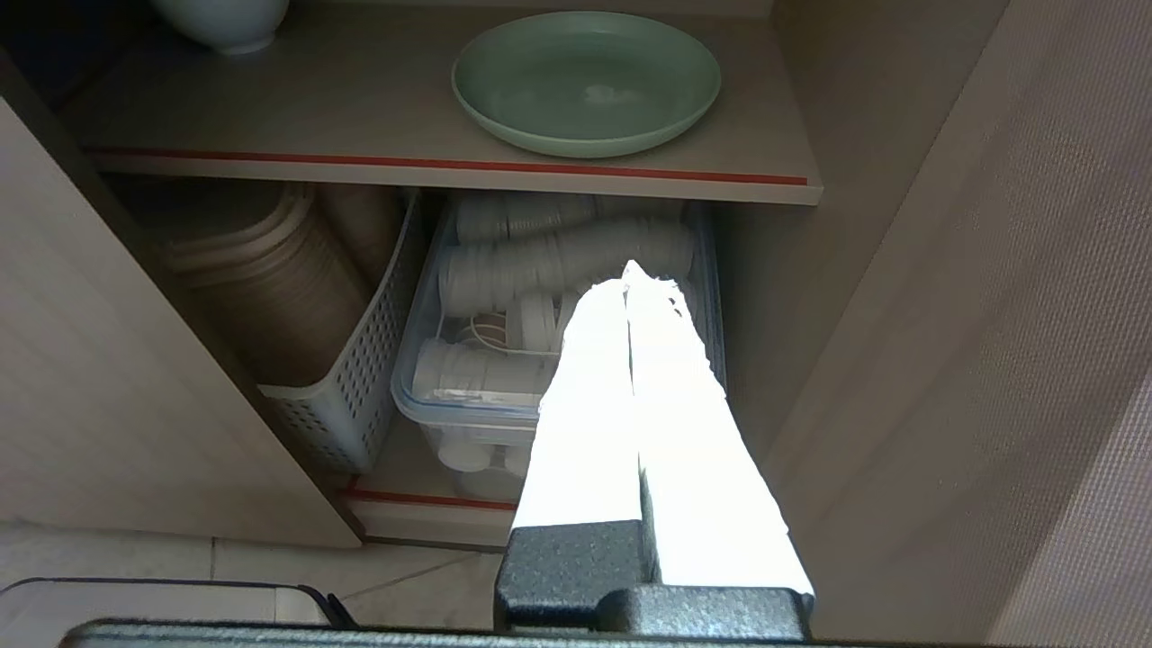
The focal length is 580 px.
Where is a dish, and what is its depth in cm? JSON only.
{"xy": [587, 81], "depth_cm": 47.2}
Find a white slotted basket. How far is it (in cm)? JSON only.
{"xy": [347, 377], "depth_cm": 59.7}
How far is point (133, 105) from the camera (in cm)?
45.3
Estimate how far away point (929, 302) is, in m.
0.253
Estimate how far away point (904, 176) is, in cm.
28.0
